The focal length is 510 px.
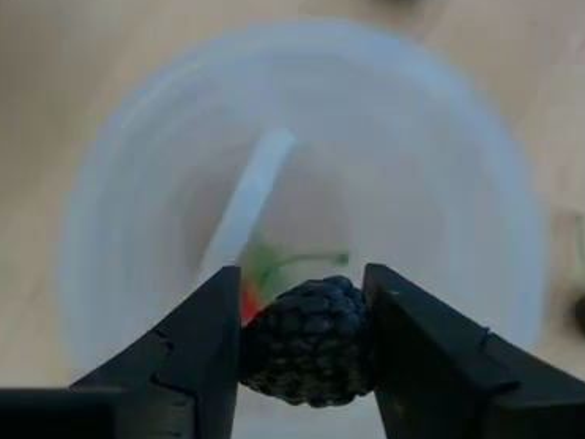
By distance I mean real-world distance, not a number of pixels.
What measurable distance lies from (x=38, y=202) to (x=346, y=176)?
0.371 feet

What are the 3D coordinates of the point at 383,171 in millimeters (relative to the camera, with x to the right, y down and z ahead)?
(33, -18, 192)

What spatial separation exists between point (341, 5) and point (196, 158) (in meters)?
0.08

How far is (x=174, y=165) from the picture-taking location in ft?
0.61

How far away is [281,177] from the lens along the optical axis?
0.19 meters

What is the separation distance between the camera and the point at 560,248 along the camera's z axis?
0.706ft

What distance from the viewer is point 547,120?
211mm

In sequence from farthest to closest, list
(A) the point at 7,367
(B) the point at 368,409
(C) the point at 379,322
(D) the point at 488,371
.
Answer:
(B) the point at 368,409, (A) the point at 7,367, (C) the point at 379,322, (D) the point at 488,371

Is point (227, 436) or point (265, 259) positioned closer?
point (227, 436)

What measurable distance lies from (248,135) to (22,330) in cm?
10.9

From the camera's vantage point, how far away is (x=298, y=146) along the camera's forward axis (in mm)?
188

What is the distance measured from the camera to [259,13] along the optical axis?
18.9cm

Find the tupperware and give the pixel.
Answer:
(376, 135)

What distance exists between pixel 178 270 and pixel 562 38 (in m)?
0.18

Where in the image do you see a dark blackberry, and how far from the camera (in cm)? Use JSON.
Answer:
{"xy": [306, 343], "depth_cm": 9.2}

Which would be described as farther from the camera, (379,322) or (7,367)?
(7,367)

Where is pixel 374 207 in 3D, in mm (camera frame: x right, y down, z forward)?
(30, -5, 195)

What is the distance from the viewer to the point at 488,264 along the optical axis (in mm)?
210

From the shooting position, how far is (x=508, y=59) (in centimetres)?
20.7
